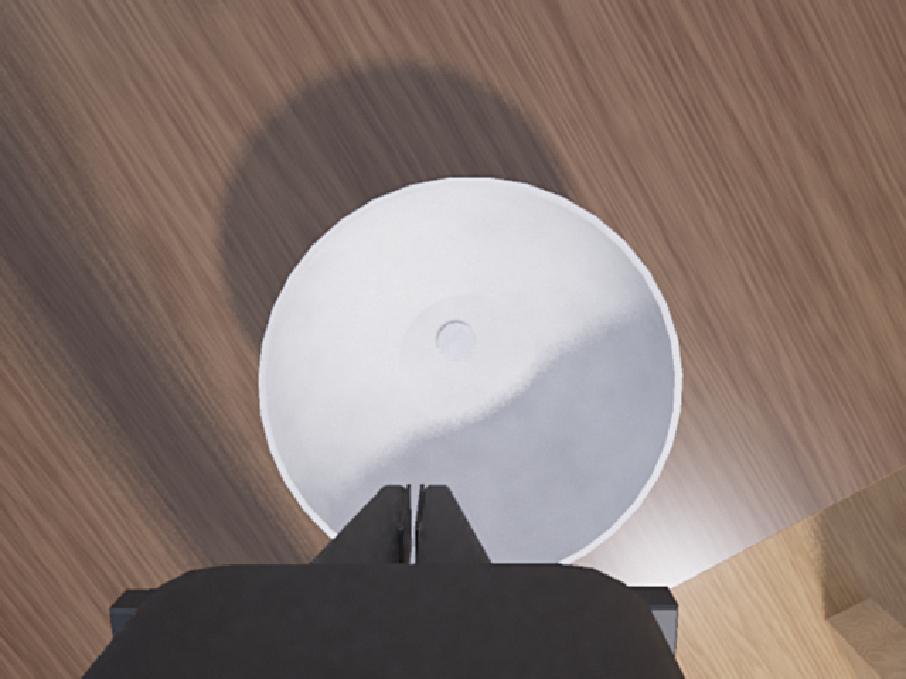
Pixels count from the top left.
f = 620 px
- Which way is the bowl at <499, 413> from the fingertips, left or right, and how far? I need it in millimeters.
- Right by 34 millimeters
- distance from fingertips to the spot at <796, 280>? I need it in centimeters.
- 29.8 centimeters
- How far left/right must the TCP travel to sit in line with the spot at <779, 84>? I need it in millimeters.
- Right by 182 millimeters
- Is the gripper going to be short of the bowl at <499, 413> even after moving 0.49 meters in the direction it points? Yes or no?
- No
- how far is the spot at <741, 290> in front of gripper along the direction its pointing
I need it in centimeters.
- 21.6 centimeters
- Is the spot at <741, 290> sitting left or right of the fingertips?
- Right
